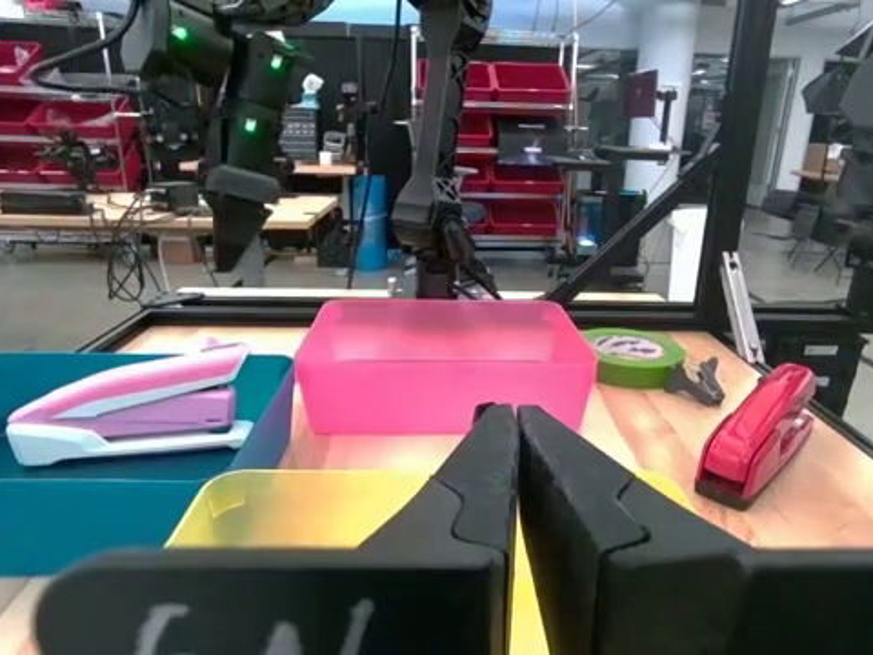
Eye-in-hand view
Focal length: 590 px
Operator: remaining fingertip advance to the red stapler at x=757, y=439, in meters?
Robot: Around 0.268 meters.
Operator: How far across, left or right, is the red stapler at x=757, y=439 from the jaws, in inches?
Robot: Right by 7.7 inches.
